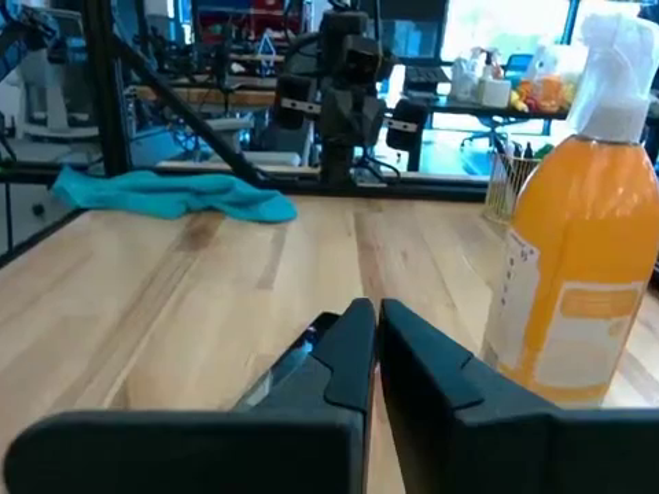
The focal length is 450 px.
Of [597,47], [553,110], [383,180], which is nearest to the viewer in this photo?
[597,47]

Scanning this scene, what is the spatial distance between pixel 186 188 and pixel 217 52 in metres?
2.08

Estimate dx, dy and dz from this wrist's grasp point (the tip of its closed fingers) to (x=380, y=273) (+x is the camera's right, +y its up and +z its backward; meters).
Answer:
(0.044, -0.011, -0.400)

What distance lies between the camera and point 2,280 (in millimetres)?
463

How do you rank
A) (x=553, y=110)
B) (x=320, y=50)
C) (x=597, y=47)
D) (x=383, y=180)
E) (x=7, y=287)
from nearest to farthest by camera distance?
(x=597, y=47), (x=7, y=287), (x=320, y=50), (x=383, y=180), (x=553, y=110)

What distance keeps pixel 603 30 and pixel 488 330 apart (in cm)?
19.8

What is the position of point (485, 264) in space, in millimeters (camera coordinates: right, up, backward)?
(190, -21, -542)

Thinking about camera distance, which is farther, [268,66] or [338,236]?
[268,66]

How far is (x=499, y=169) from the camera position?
66.8cm

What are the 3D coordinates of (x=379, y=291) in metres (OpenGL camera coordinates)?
(0.053, -0.047, -0.472)

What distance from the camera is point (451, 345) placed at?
0.08m

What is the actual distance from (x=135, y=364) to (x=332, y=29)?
44.5 centimetres

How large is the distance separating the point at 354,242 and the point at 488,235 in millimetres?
194

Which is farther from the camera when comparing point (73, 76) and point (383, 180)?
point (73, 76)

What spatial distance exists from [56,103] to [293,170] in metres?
2.59

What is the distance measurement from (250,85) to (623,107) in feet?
7.72

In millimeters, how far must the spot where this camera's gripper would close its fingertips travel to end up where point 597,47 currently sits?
196

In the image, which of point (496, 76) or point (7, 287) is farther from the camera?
point (496, 76)

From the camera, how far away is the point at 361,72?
54.0 centimetres

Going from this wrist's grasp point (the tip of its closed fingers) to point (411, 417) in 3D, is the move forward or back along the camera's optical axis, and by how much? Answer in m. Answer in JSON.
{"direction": "back", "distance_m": 0.033}

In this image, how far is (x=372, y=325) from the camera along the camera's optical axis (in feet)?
0.29

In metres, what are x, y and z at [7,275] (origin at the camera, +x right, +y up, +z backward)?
(-0.335, -0.029, -0.475)

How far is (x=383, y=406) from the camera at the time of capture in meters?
0.32

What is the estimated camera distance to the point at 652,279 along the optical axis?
51.0 centimetres

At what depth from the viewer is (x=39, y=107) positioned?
2.76m

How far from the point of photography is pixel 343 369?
2.76 inches

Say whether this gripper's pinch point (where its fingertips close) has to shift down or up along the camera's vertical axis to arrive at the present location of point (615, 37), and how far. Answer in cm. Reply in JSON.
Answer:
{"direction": "up", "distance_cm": 11.9}
